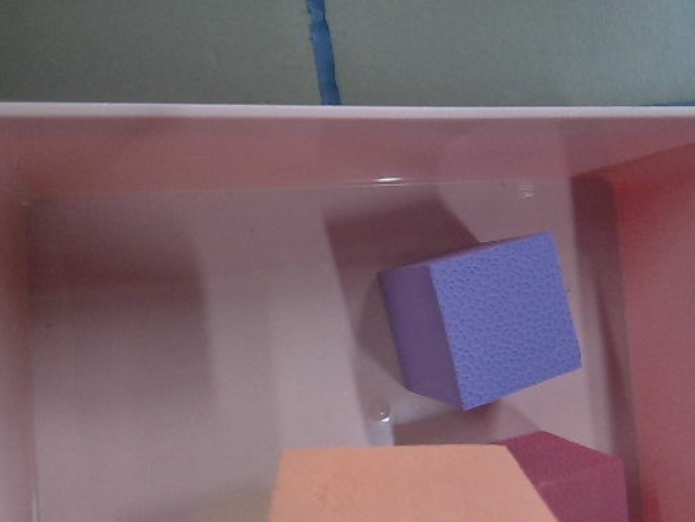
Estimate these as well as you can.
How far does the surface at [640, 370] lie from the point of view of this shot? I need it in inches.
I'd estimate 13.5 inches.
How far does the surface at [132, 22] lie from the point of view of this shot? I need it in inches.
I'd estimate 11.2 inches.
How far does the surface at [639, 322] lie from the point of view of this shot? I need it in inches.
I'd estimate 13.5 inches.
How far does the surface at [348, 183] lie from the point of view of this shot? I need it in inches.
I'd estimate 12.0 inches.
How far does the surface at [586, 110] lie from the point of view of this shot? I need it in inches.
I'd estimate 9.1 inches.
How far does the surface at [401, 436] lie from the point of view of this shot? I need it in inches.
I'd estimate 12.1 inches.
